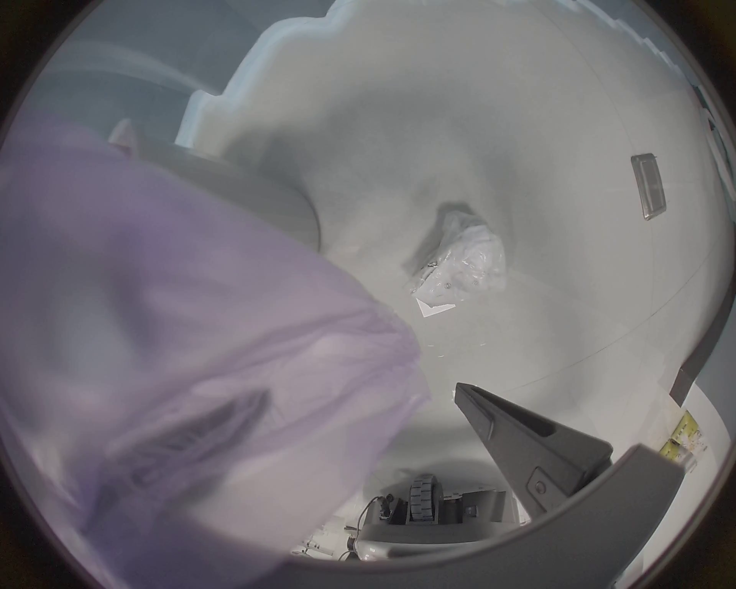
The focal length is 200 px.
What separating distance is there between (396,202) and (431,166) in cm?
6.8

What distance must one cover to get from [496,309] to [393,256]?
181mm

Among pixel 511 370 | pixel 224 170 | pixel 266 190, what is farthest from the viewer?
pixel 511 370

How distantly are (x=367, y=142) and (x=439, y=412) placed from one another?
494 millimetres

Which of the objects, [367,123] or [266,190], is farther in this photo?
[367,123]

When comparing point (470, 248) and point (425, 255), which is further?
point (425, 255)

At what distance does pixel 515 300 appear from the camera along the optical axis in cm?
26.0

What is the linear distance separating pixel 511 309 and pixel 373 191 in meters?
0.273

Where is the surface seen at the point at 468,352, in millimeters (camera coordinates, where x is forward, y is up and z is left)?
(304, -94, -171)

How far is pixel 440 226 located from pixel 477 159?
107 millimetres

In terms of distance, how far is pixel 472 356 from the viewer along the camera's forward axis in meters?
0.304

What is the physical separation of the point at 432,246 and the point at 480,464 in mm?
588

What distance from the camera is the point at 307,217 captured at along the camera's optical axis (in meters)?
0.246

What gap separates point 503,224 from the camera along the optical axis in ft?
0.761

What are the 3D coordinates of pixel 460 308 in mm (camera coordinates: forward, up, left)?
(285, -20, -142)

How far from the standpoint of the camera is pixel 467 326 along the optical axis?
11.44 inches

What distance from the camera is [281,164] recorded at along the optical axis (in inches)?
10.54

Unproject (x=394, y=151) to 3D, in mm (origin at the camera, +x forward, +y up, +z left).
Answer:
(233, 198, -37)

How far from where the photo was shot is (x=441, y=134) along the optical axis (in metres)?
0.211

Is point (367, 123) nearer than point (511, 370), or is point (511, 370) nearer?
point (367, 123)

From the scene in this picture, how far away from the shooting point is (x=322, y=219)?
0.285 m

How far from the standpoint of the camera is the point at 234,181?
13.1 cm

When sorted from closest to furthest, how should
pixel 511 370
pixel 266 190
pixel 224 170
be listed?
pixel 224 170, pixel 266 190, pixel 511 370
